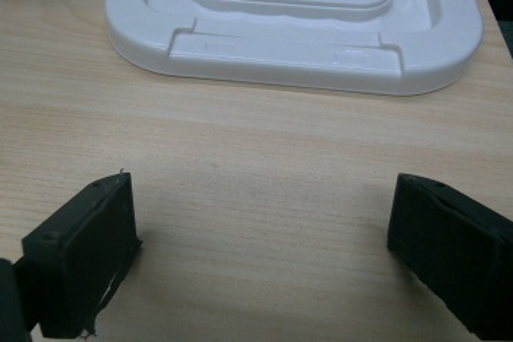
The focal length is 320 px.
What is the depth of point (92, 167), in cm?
11.3
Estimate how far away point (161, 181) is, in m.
0.110
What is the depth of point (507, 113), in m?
0.125
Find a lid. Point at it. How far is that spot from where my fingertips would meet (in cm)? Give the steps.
Where the fingertips would meet: pixel (259, 186), depth ≈ 11.2 cm
Lid: pixel (290, 38), depth ≈ 13.8 cm
Ahead = object depth - fingertip depth = 13.8 - 11.2 = 2.6 cm
Right of the fingertips ≈ 1.6 cm
Down from the fingertips ≈ -6.4 cm
Total distance = √(ahead² + right² + down²) = √(2.6² + 1.6² + (-6.4)²) = 7.1 cm
